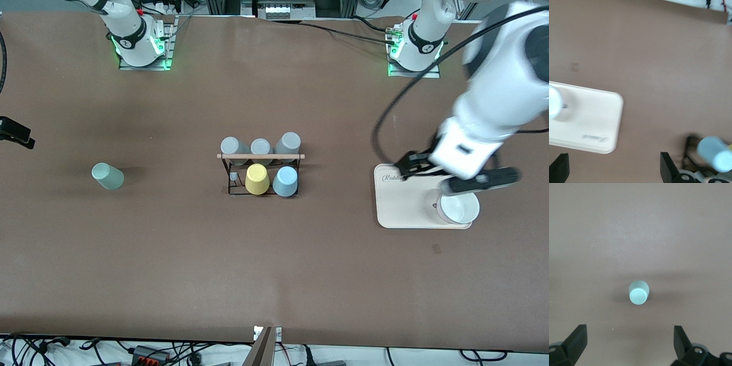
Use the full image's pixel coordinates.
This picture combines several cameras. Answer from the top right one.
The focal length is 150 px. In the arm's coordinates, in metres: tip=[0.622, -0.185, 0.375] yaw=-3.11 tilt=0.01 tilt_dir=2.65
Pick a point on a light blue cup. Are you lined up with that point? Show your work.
Light blue cup: pixel (716, 153)
Spot straight below the gripper: (621, 105)
Offset right in the image ≈ 0.255 m
Offset up in the image ≈ -0.116 m
Image right, in the arm's axes = (cos(yaw), sin(yaw)) = (cos(-3.11), sin(-3.11)) = (-1.000, -0.032)
Image up, in the arm's axes = (-sin(yaw), cos(yaw)) = (0.032, -1.000)
Move = offset right * image right + offset up * image up = 0.255 * (-1.000, -0.032) + (-0.116) * (0.032, -1.000) = (-0.259, 0.108) m
New position = tip + move = (0.622, -0.185) + (-0.259, 0.108) = (0.363, -0.077) m
Distance to move = sqrt((-0.259)^2 + 0.108^2) = 0.281 m
Lined up (within 0.02 m)? 0.281 >= 0.02, so no
